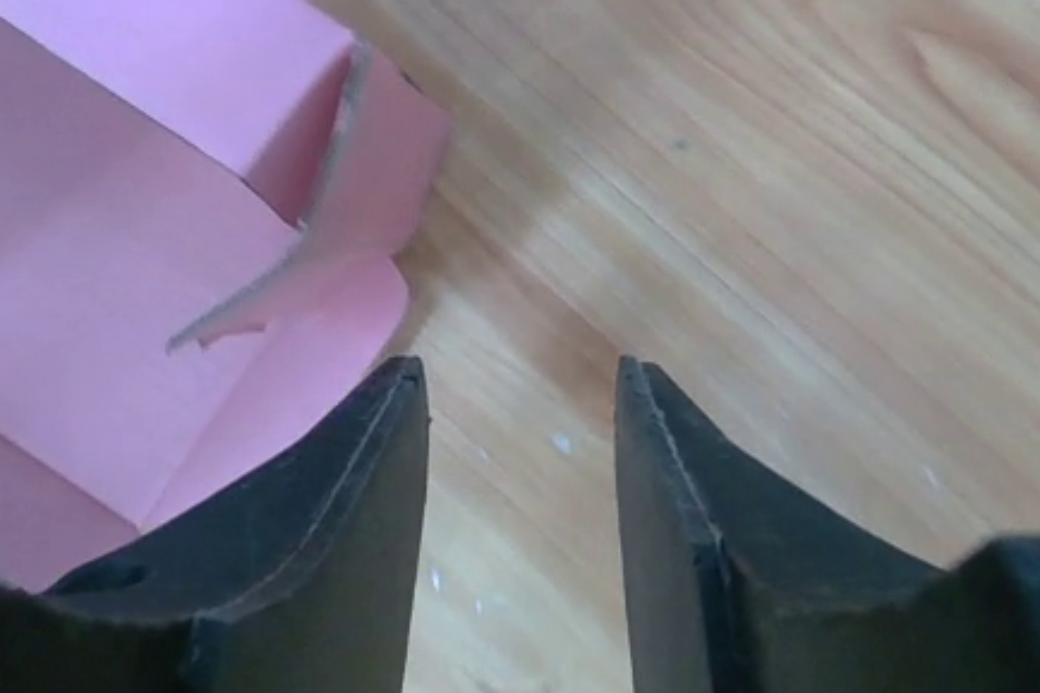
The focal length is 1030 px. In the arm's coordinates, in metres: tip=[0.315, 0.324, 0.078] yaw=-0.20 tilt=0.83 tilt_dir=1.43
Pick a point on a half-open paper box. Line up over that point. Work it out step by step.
Half-open paper box: at (17, 149)
Spot straight below the gripper: (512, 338)
Error right in the image ~ -0.104 m
Error up in the image ~ 0.039 m
Image right, in the arm's axes = (cos(yaw), sin(yaw)) = (cos(-0.20), sin(-0.20)) = (0.980, -0.199)
Image up, in the arm's axes = (-sin(yaw), cos(yaw)) = (0.199, 0.980)
Move = error right * image right + error up * image up = -0.104 * (0.980, -0.199) + 0.039 * (0.199, 0.980) = (-0.094, 0.059) m
Target = tip + move = (0.315, 0.324) + (-0.094, 0.059) = (0.221, 0.383) m
Length of the move = sqrt((-0.094)**2 + 0.059**2) = 0.111 m
Lined up to begin with (within 0.02 m)? 0.111 >= 0.02, so no
